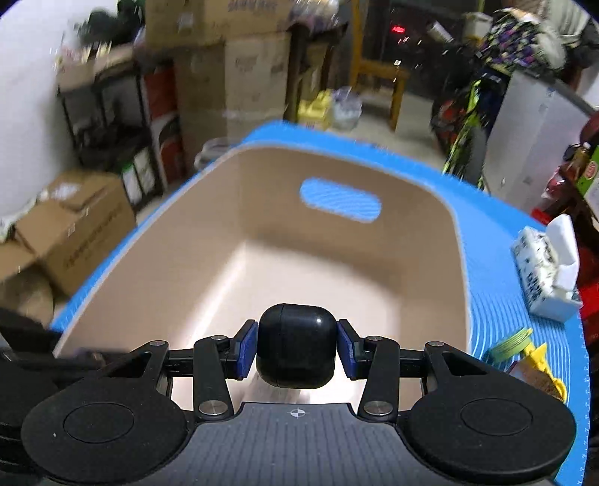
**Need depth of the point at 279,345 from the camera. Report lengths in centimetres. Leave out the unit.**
12.5

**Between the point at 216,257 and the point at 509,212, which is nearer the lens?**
point at 216,257

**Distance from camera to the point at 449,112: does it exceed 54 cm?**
Yes

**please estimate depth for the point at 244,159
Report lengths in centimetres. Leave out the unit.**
24.1

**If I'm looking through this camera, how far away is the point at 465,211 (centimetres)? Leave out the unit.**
40.9

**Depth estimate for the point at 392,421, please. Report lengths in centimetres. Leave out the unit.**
5.4

